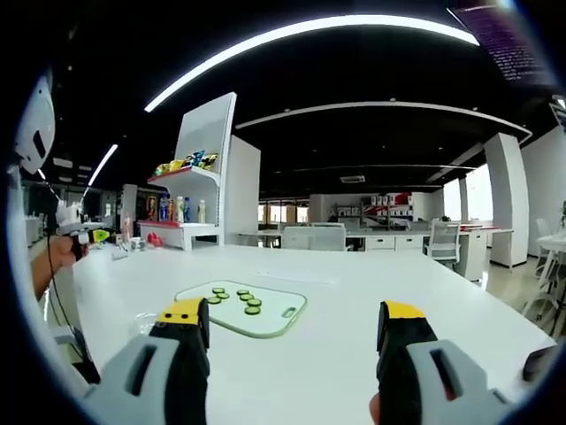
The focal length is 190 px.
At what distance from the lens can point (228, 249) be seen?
115.5cm

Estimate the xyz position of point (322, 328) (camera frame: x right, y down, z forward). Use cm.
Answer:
(4.8, 20.1, 27.6)

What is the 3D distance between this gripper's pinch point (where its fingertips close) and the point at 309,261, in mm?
726

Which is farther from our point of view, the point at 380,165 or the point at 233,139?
the point at 380,165

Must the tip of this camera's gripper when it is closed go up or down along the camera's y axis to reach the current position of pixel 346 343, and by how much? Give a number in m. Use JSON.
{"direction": "down", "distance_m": 0.144}

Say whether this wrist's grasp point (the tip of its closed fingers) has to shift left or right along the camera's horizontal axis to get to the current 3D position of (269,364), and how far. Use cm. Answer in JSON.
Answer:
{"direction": "left", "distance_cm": 4.5}

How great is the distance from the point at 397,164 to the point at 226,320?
5.24 metres

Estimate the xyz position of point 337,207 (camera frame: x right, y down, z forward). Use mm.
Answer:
(1311, -159, 5642)

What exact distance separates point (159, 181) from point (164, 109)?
2285 mm

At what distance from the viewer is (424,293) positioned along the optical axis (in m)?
0.36

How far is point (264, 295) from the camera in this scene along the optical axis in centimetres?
42.2

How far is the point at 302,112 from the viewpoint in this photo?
8.344 ft

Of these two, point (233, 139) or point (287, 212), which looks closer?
point (233, 139)

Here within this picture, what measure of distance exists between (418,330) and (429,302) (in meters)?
0.38

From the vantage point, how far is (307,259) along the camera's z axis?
0.88 metres

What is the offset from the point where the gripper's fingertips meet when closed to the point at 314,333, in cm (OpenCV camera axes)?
(2.1, 14.6, 13.6)

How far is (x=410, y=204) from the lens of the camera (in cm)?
514.5

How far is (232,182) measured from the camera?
119.90 inches

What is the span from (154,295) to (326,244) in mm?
1037

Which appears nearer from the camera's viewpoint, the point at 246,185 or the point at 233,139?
the point at 233,139

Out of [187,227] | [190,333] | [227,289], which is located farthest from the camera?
[187,227]

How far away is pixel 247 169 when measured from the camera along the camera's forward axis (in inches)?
137.49

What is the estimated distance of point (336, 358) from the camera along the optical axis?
0.634 feet

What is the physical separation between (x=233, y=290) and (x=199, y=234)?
0.82m

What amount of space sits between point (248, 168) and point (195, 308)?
3.66 m

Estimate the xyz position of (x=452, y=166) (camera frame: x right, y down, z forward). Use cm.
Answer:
(445.9, -132.4, 375.2)

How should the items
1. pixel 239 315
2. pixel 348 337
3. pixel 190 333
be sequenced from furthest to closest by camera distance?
1. pixel 239 315
2. pixel 348 337
3. pixel 190 333
